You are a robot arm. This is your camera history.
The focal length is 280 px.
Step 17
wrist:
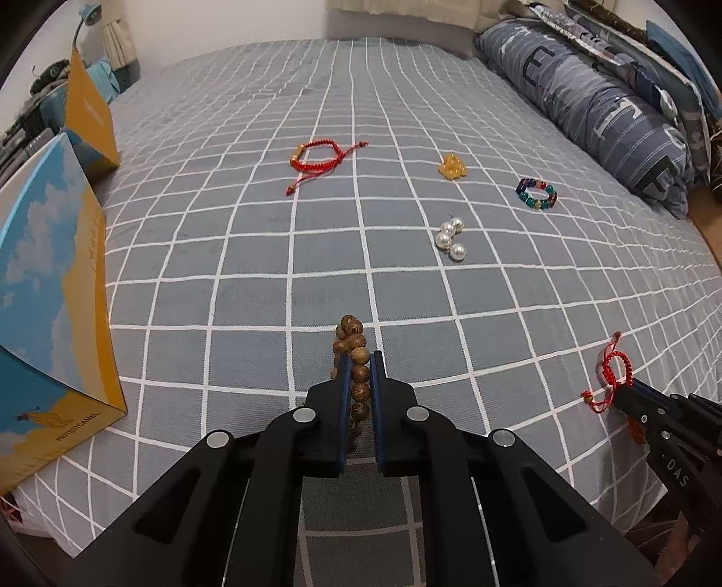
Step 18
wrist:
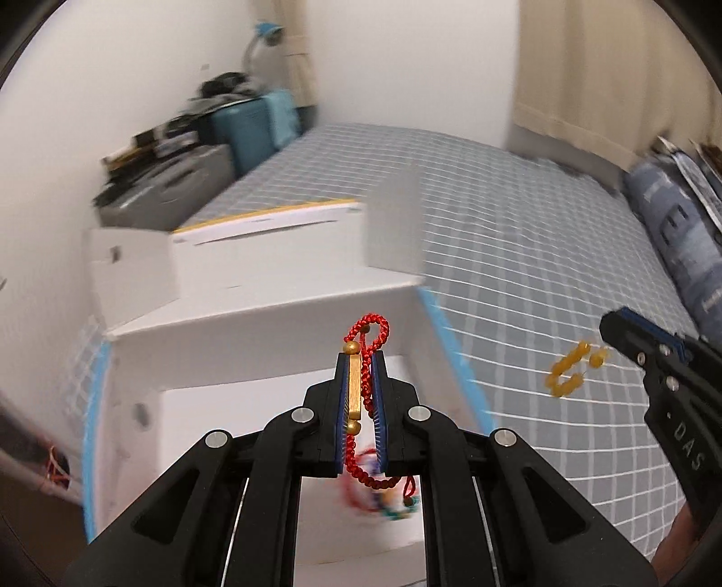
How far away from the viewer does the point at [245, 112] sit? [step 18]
I'd estimate 74.0 cm.
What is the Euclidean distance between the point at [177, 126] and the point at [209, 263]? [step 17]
It comes to 40.2 cm.
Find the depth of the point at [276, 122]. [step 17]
About 32.7 cm from the camera.
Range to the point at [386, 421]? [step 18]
I'd say 7.4 cm.
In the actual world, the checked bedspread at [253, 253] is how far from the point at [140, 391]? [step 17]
Roughly 12.2 cm.
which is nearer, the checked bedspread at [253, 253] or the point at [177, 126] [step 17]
The checked bedspread at [253, 253] sits closer.
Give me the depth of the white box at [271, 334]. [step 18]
About 25.6 cm.
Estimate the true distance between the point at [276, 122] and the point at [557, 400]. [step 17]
That's roughly 44.1 cm.
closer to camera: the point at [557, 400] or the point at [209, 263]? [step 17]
It looks like the point at [557, 400] is nearer.
